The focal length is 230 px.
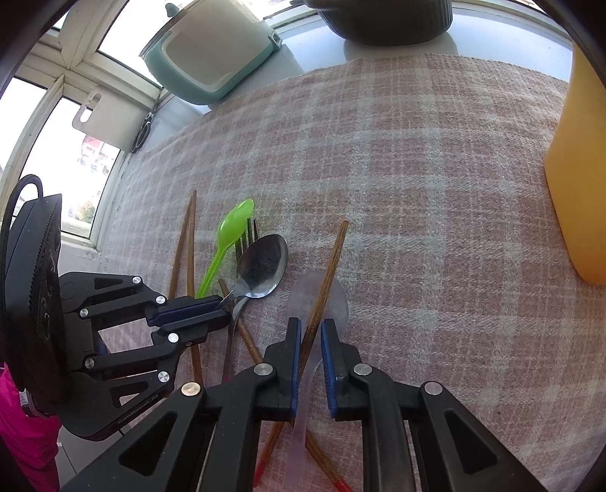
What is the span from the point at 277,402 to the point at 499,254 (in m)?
0.126

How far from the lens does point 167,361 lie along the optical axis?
0.375ft

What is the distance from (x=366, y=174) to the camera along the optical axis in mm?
138

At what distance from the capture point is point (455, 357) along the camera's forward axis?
9.5 centimetres

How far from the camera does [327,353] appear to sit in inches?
3.58

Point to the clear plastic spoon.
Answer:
(333, 299)

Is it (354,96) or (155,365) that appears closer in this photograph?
(155,365)

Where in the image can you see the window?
(48, 126)

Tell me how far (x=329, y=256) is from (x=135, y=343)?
0.971 ft

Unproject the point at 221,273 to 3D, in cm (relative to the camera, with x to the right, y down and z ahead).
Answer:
(-6.8, 0.8, 18.1)

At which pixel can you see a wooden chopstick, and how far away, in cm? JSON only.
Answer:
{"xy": [326, 280], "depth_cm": 13.4}

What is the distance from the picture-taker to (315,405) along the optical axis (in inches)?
4.94

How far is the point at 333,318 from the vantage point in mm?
129

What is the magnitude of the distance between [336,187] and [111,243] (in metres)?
0.496

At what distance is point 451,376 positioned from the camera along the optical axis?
94 mm

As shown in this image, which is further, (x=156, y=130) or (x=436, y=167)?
(x=156, y=130)

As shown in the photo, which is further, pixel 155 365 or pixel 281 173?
pixel 281 173

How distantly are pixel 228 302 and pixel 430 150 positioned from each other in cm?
17.6

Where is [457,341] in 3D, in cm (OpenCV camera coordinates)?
(7.9, 4.0, 9.7)

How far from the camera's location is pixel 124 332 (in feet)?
0.894
